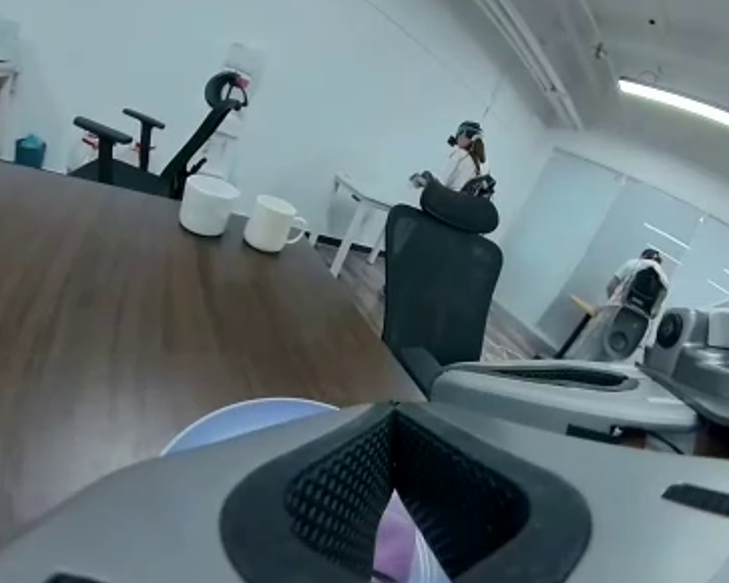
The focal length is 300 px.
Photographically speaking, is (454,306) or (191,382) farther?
(454,306)

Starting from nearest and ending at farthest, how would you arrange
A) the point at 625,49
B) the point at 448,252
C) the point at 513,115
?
the point at 448,252
the point at 625,49
the point at 513,115

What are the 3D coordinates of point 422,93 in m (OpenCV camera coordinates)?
(0.573, -2.013, 2.675)

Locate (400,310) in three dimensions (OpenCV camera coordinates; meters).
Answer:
(0.108, 0.058, 0.909)

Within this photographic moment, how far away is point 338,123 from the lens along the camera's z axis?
2.450 m

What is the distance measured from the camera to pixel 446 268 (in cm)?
96.7

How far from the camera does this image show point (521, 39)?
2.379 m

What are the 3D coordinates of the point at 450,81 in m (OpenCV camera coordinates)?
(0.914, -2.272, 2.756)

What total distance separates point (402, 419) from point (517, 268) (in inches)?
182.09

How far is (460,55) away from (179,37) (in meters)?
2.723

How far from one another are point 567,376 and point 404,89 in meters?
3.150

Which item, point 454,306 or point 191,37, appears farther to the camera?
point 191,37

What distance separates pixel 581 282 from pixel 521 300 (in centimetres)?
87.6

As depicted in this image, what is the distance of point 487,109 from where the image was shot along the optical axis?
3222mm

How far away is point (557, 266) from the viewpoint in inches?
146.77

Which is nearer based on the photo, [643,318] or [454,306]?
[454,306]

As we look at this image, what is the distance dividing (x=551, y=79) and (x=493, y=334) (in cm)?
330.2

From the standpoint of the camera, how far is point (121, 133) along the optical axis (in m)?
0.942

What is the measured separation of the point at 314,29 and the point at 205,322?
8.502 feet

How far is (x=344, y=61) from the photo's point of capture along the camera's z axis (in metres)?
2.151

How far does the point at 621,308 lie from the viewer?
2.109 m

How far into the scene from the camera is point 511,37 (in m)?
2.391

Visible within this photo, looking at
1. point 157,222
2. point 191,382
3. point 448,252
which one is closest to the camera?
point 191,382
